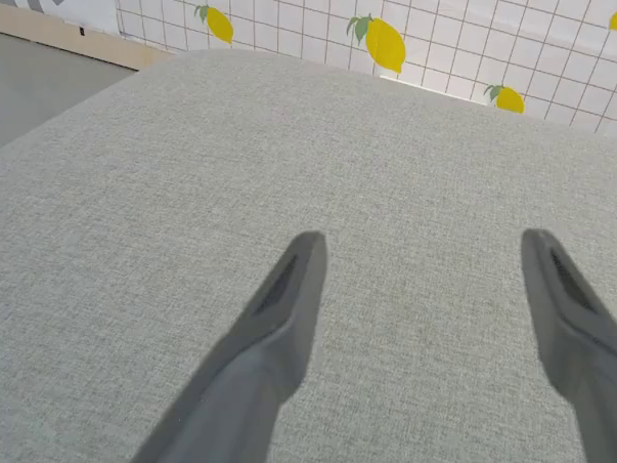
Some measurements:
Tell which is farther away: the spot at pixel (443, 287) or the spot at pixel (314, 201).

The spot at pixel (314, 201)

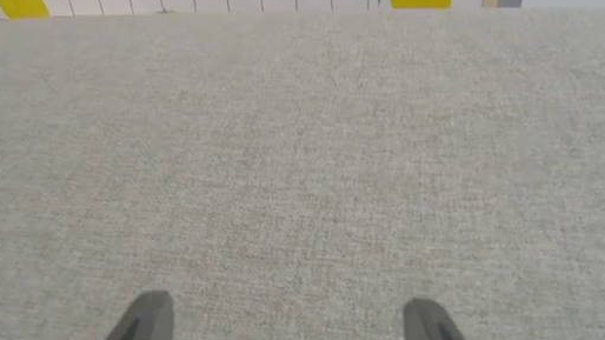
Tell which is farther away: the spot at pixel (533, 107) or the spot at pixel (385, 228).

The spot at pixel (533, 107)

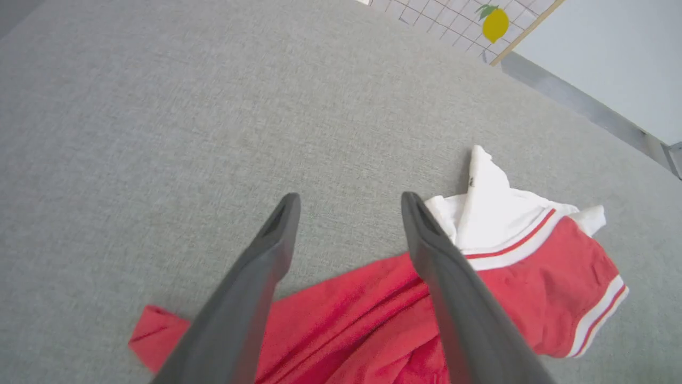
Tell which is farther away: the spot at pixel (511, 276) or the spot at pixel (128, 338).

The spot at pixel (511, 276)

